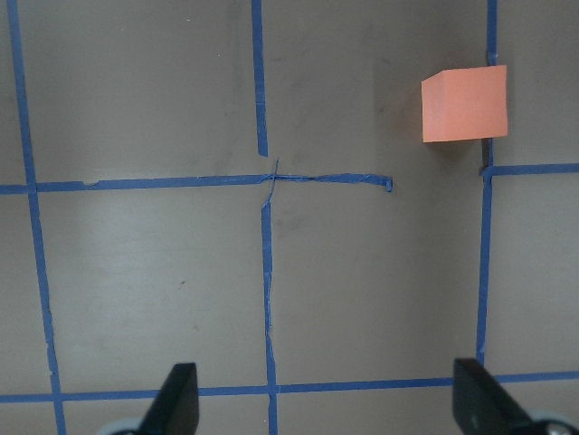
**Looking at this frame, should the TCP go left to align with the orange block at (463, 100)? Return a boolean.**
false

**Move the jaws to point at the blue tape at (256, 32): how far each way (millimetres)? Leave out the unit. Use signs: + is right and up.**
[-49, +216]

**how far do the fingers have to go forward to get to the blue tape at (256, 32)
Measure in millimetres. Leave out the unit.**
281

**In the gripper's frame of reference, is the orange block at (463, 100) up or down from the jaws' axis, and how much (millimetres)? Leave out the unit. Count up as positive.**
+141

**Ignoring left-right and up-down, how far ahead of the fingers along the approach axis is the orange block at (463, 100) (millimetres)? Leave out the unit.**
233

